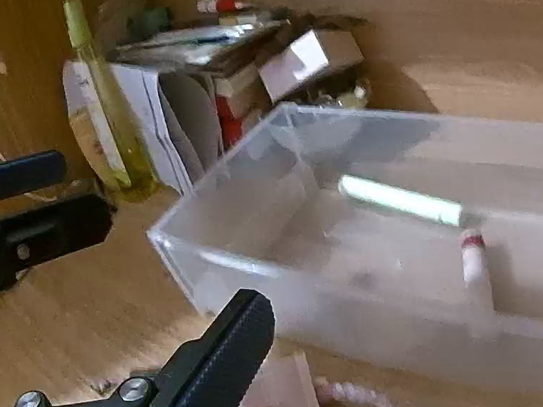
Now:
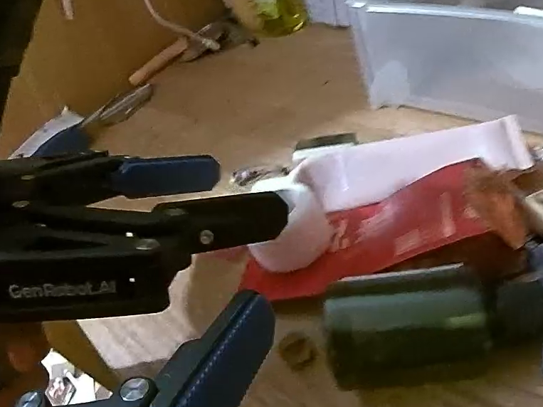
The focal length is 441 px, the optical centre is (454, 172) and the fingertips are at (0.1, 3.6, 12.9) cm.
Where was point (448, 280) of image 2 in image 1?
out of view
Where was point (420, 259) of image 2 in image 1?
out of view
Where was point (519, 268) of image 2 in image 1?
out of view
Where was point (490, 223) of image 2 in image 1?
out of view
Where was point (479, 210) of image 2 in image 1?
out of view
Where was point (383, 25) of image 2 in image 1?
[185, 257]
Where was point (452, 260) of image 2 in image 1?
out of view
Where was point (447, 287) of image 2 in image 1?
out of view
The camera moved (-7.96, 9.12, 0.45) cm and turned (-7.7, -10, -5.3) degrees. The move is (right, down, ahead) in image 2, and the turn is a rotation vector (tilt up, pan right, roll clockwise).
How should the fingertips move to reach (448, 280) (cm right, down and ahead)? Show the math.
Match in image 1: out of view, so can't triangulate
Depth by eye: about 13.9 cm
Right of the camera = (x - centre x) * depth / focal length = (448 - 454) * 13.9 / 441 = -0.2 cm
Down from the camera = (y - centre y) * depth / focal length = (280 - 172) * 13.9 / 441 = 3.4 cm
From the fingertips = (right, down, depth) - fingertips = (-0.2, 3.4, 13.9) - (0.1, 3.6, 12.9) = (-0.3, -0.2, 1.0) cm
Is that point where the fingertips would close? maybe
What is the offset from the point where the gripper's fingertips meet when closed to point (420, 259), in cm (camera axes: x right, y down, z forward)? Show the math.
Match in image 1: out of view, so can't triangulate
Depth by eye: about 16.5 cm
Right of the camera = (x - centre x) * depth / focal length = (420 - 454) * 16.5 / 441 = -1.3 cm
Down from the camera = (y - centre y) * depth / focal length = (259 - 172) * 16.5 / 441 = 3.3 cm
From the fingertips = (right, down, depth) - fingertips = (-1.3, 3.3, 16.5) - (0.1, 3.6, 12.9) = (-1.4, -0.3, 3.6) cm
Is that point where the fingertips would close? no
